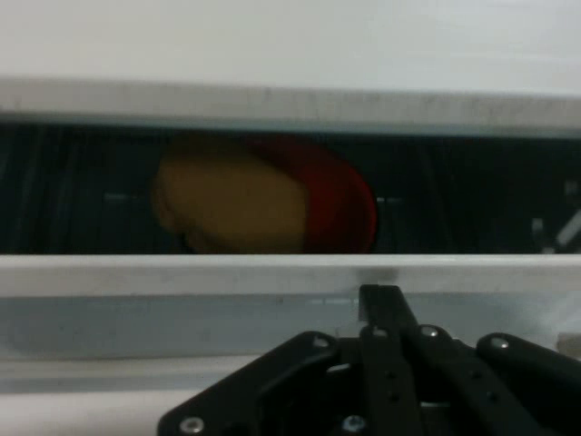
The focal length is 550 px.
Input: I want to know how far the surface at column 18, row 114 is from the camera. Use centimeters.
Output: About 19.8 centimetres from the camera.
Input: How far would I have to move to get from the surface at column 508, row 102 to the surface at column 101, row 119 in a straight line (centimeters)?
Output: Straight line: 15.4 centimetres.
Input: What's the depth to the surface at column 392, row 37 (centimeters)?
Output: Looks like 22.0 centimetres.
Input: distance from camera to the surface at column 314, row 105 (centimeters)?
Output: Roughly 20.7 centimetres.
Input: Tell me the distance from the viewpoint to the surface at column 101, row 119. Use centimeters.
Output: I'd estimate 20.3 centimetres.
Input: Work out how far the surface at column 314, row 105 is from the surface at column 392, row 37. Use centimeters.
Output: About 4.5 centimetres, straight-line.
Input: In this picture, how far from the camera is the surface at column 508, row 102 (centimeters)?
Output: Roughly 21.4 centimetres.
